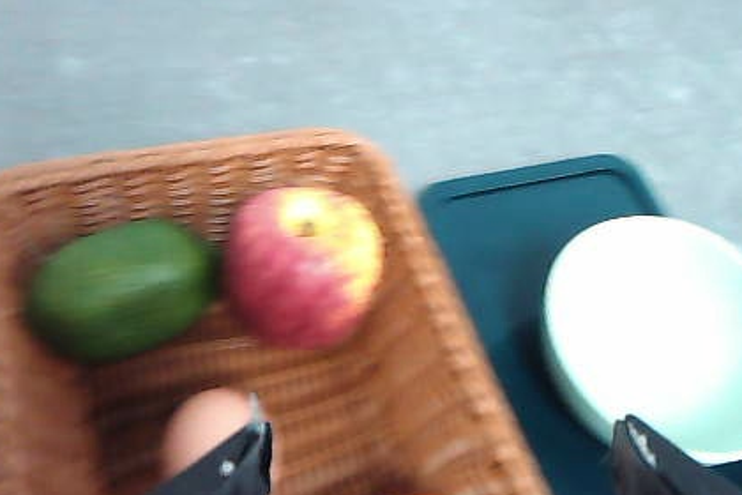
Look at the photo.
Question: How much is the distance from the red apple near (306, 264) to the green fruit near (121, 287)?
Options: 7.8 cm | 4.6 cm
Answer: 7.8 cm

Question: Tell me the width of the red apple in the real world.
Options: 4.6 cm | 7.3 cm | 11.5 cm
Answer: 7.3 cm

Question: Say the depth of the green fruit.
Options: 53.9 cm | 85.2 cm | 134.9 cm | 34.1 cm
Answer: 34.1 cm

Question: Edge to edge, how wide is the green fruit?
Options: 5.5 cm | 3.7 cm
Answer: 5.5 cm

